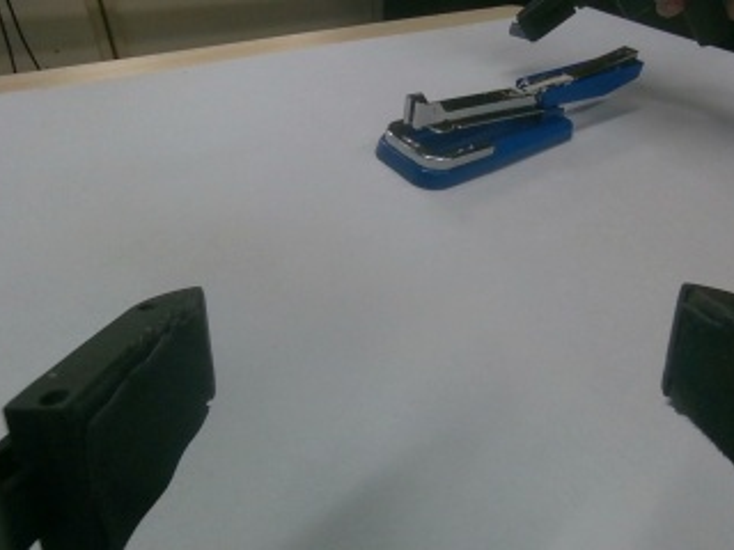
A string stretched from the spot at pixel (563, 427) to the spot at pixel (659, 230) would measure 14.7 cm.
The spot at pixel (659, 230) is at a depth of 25.6 cm.
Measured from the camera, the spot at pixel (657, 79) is 42.7 cm away.
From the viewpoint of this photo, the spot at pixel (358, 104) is 35.2 cm away.
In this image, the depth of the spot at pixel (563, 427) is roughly 16.6 cm.
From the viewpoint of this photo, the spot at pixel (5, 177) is 26.0 cm away.
